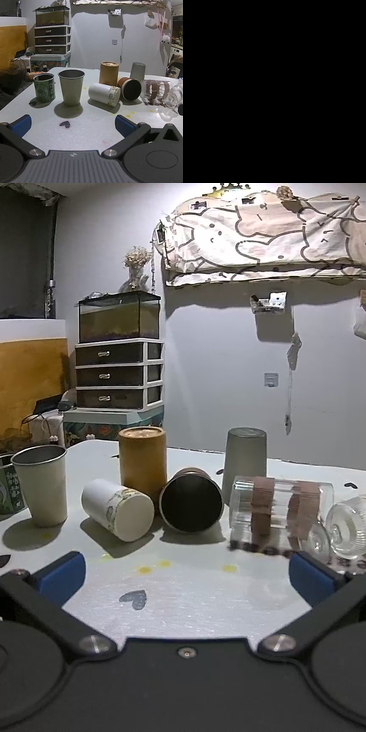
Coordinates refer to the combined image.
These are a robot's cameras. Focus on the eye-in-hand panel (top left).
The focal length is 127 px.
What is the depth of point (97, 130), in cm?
30.2
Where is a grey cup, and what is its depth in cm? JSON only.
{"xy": [138, 70], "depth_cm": 46.6}
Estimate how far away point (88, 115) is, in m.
0.357
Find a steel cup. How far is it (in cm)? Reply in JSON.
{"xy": [71, 87], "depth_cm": 36.6}
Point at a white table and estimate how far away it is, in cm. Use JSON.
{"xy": [90, 132], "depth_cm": 29.6}
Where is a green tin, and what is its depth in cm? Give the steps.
Location: (44, 87)
Opposite edges: (34, 89), (54, 86)
Size in the image = √((54 − 34)² + (89 − 86)²) = 20 px
Real size ≈ 6.8 cm
Distance from the camera = focal length × real size ÷ size in the image = 127 × 6.8 ÷ 20 = 43.2 cm
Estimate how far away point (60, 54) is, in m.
1.137
